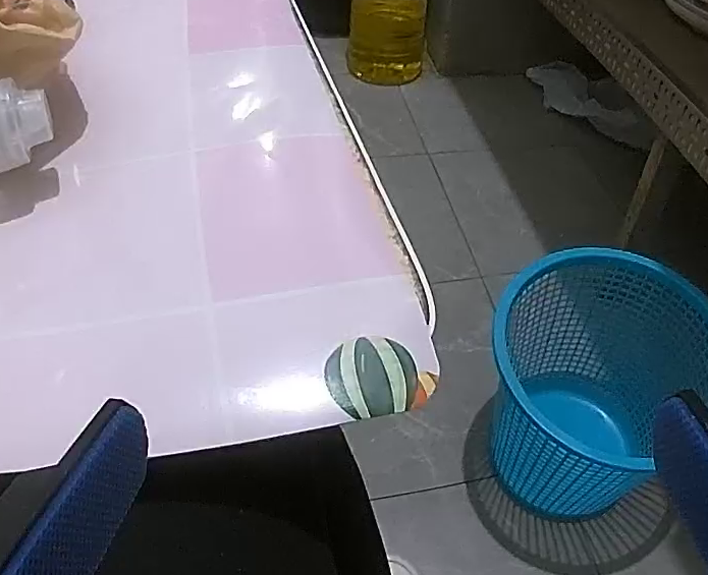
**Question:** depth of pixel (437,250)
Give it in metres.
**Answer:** 0.911 metres

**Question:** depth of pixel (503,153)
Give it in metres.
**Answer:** 1.077 metres

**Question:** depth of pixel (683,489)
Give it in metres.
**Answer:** 0.092 metres

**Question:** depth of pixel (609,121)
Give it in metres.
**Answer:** 1.079 metres

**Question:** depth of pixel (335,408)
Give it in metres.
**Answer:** 0.192 metres

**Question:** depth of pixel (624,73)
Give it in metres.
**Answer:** 0.650 metres

